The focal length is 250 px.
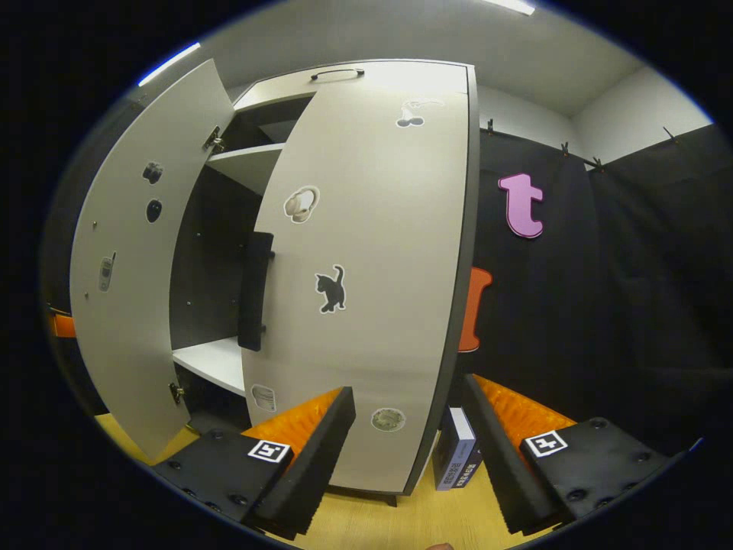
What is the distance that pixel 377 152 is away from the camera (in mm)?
277

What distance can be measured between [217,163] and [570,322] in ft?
3.698

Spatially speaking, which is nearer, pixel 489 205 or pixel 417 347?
pixel 417 347

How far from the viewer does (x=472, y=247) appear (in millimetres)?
252

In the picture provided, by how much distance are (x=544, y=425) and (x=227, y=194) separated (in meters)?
0.629

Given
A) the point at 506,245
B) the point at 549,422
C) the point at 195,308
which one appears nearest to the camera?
the point at 549,422

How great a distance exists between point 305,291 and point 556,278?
30.79 inches

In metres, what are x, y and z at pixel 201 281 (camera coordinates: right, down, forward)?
(-0.359, 0.013, 0.438)

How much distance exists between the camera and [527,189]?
2.239 feet

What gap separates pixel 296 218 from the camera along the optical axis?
0.285 metres

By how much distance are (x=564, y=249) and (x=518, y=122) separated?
0.770 metres

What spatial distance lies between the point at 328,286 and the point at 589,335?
35.79 inches

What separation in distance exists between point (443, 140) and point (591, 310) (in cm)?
83.2

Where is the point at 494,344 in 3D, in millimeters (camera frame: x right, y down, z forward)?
(394, 250, 653)

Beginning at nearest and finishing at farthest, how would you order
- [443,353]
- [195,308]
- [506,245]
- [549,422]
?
[549,422], [443,353], [195,308], [506,245]

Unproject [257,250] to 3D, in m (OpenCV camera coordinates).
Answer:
(-0.115, -0.030, 0.237)

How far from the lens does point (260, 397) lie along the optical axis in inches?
11.07

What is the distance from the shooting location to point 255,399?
28.3 cm

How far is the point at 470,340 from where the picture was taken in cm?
65.3

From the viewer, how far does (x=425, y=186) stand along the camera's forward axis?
0.264 meters

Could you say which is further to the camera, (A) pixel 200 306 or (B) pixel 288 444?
(A) pixel 200 306

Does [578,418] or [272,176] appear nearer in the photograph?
[272,176]

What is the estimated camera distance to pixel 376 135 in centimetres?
28.0
